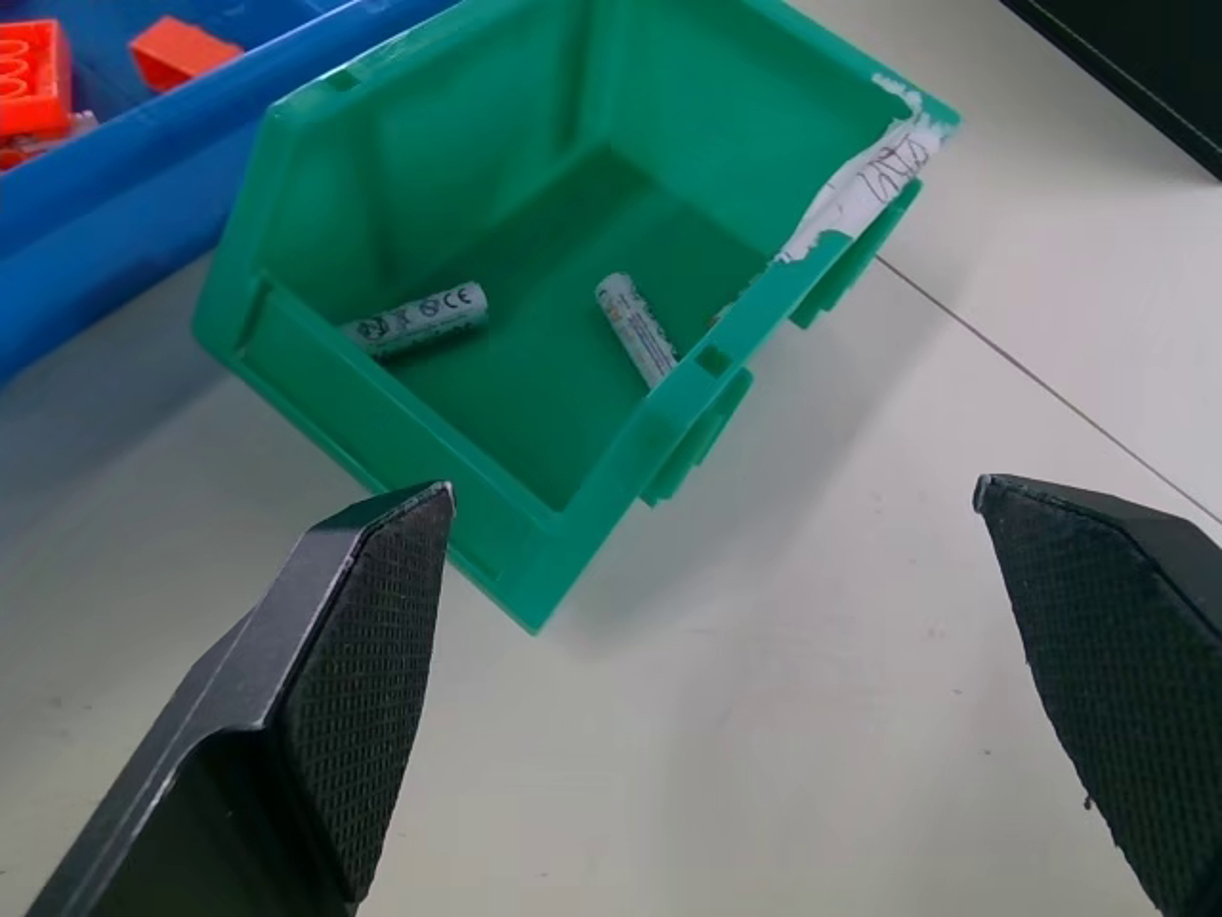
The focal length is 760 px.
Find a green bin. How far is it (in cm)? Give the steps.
Pixel: (327, 383)
Edges: (372, 48), (752, 380)
Apparent size = sqrt((752 - 372)^2 + (380 - 48)^2) = 505 px
Actual size: about 13.7 cm
Distance = focal length * actual size / apparent size = 760 * 13.7 / 505 = 20.6 cm
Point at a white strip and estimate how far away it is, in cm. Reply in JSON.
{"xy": [869, 182], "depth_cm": 22.5}
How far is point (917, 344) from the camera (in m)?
0.299
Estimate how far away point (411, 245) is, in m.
0.252
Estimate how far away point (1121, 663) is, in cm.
7.3
